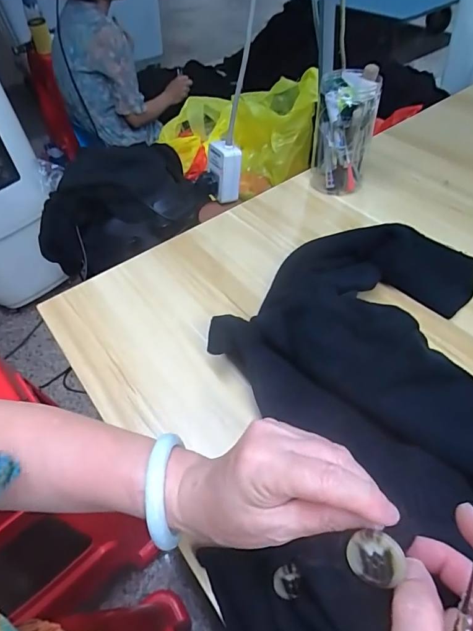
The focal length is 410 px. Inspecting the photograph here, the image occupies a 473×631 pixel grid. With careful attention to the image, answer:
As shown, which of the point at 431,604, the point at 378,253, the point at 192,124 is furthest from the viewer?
the point at 192,124

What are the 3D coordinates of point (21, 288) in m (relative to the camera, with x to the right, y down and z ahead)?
(-0.703, -0.090, 1.338)

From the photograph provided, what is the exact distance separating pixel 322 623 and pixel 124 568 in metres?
0.895

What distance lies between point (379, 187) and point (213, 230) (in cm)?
27.0

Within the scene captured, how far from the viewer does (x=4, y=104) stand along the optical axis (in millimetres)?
1107

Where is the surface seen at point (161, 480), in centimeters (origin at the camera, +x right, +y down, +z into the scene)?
(-4.6, 10.0, 25.1)

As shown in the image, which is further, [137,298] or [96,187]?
[96,187]

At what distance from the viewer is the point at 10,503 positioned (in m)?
0.286

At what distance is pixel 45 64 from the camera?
174.6 cm

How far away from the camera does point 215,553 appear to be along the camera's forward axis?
1.073ft

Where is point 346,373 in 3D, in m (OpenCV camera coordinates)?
(0.093, 0.049, 0.349)

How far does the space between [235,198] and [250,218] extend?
0.350 feet

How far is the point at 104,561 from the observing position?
835 millimetres

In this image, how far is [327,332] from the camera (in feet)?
1.220

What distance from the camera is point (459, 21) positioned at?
78.82 inches

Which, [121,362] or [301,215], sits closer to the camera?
[121,362]

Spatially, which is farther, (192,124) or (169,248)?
(192,124)

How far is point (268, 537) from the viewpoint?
0.215 meters

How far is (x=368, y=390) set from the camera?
13.54 inches

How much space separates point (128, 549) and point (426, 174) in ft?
2.967

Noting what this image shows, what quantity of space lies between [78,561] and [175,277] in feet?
1.931

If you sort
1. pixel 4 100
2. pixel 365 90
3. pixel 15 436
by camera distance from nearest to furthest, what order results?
pixel 15 436
pixel 365 90
pixel 4 100

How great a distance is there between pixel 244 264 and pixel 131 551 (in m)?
0.687
